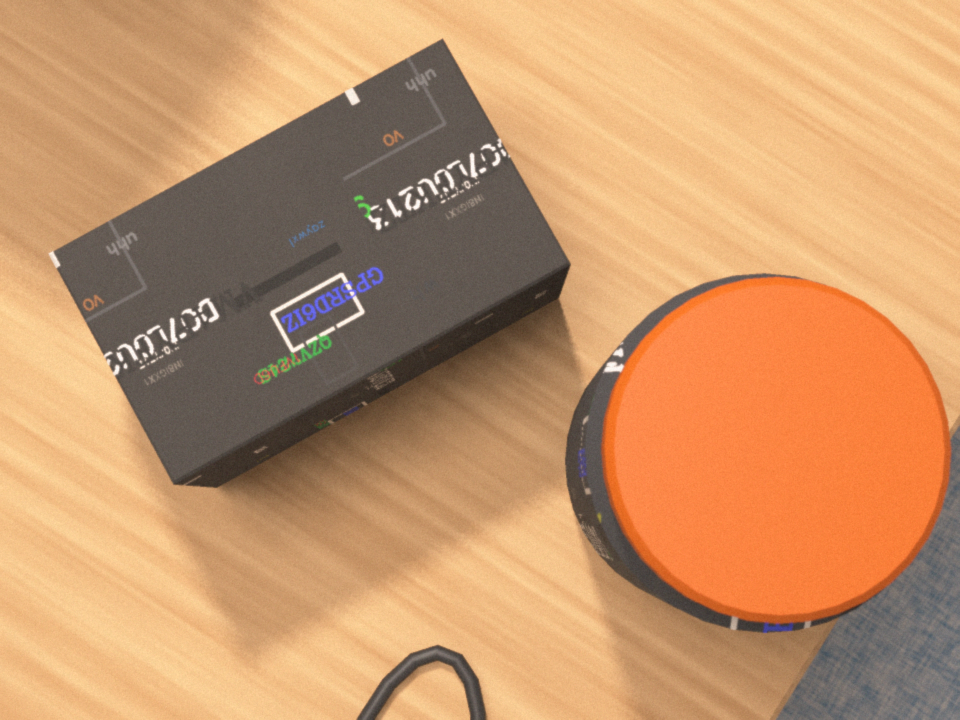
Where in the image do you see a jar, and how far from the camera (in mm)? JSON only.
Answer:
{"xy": [760, 453], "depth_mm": 379}

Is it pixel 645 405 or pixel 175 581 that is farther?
pixel 175 581

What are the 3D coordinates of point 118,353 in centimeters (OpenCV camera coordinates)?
(-9.2, -0.2, 43.6)

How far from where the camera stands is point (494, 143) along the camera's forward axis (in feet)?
1.44

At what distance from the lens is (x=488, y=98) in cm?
51.4

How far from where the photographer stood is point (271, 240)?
438 millimetres

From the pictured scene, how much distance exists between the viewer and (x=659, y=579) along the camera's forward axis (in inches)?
15.50

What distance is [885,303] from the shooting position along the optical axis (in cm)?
50.9

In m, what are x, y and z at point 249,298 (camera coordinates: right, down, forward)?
(-0.059, -0.016, 0.437)

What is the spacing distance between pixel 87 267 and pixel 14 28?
11.7 cm

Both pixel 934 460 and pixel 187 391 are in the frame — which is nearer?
pixel 934 460

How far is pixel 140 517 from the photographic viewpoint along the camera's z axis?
504 millimetres

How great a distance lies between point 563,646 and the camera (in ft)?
1.64

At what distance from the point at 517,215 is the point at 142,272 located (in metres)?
0.10

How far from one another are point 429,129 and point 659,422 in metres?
0.11

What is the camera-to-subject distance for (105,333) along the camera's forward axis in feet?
1.43

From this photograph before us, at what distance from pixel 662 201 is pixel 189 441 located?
164 mm

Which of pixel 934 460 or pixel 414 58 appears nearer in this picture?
pixel 934 460
